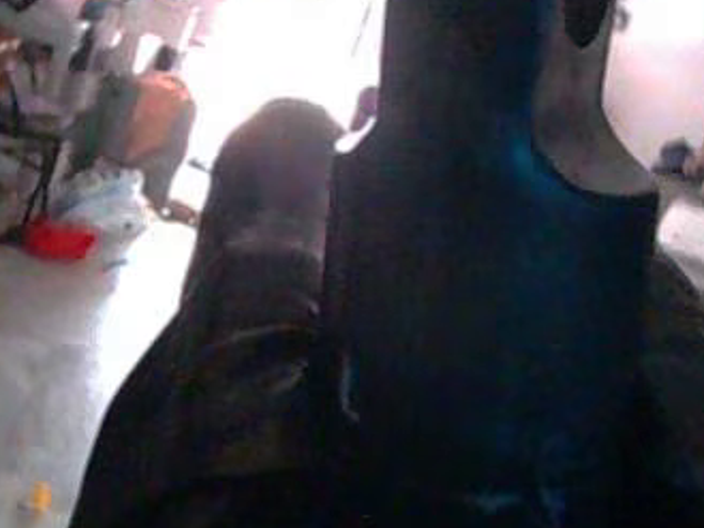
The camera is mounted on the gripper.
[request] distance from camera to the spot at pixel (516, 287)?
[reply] The z-distance from the camera to the spot at pixel (516, 287) is 5.8 centimeters.
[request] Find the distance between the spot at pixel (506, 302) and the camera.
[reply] From the lens, the spot at pixel (506, 302) is about 5.9 centimeters away.
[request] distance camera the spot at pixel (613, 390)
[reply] Relative to the camera, the spot at pixel (613, 390) sits at a depth of 6.1 centimeters.
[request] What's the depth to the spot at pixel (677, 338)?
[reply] The picture puts the spot at pixel (677, 338) at a depth of 6.5 centimeters.
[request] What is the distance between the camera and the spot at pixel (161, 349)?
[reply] The depth of the spot at pixel (161, 349) is 6.8 centimeters.
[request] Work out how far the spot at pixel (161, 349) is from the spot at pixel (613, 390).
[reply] The real-world distance between the spot at pixel (161, 349) and the spot at pixel (613, 390) is approximately 3.3 centimeters.
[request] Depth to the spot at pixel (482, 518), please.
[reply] The camera sees the spot at pixel (482, 518) at a depth of 6.2 centimeters.
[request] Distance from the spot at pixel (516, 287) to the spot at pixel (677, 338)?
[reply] Measured point to point, the spot at pixel (677, 338) and the spot at pixel (516, 287) are 1.5 centimeters apart.
